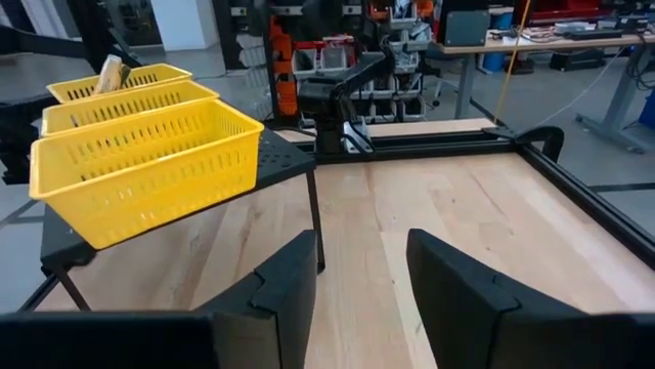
How far back from the lens is the surface at (368, 249)? (Unit: inches)
17.3 in.
Looking at this photo, would you say the surface at (286, 103) is nearer to the camera than the surface at (631, 255)? (Y/N)
N.
How distant is the surface at (583, 65) from the surface at (148, 69)? (Unit: inches)
194.0 in.
